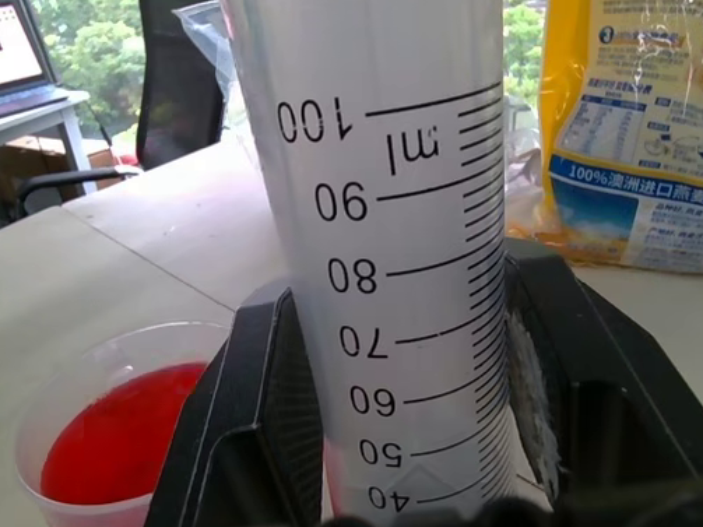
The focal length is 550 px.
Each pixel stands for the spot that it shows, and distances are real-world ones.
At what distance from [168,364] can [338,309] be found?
6.90 inches

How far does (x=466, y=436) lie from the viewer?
0.081 m

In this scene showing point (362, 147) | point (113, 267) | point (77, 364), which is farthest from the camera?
point (113, 267)

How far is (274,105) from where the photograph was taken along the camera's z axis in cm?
6.4

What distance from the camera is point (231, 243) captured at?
48.2 centimetres

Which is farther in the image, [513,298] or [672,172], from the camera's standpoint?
[672,172]

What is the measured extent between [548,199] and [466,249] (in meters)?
0.335

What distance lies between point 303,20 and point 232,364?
4.2 centimetres

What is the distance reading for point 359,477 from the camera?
84 millimetres

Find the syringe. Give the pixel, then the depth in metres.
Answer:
[394,204], 0.065 metres

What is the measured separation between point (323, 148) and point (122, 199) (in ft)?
1.871

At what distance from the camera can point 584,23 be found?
0.325 m

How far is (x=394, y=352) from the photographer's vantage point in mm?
73

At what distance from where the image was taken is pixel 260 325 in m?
0.076

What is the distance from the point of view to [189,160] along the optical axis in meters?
0.664

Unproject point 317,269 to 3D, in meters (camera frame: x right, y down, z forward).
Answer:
(-0.004, 0.001, 0.071)

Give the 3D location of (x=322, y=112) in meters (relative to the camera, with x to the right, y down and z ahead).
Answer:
(-0.003, -0.017, 0.062)

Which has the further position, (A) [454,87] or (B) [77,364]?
(B) [77,364]
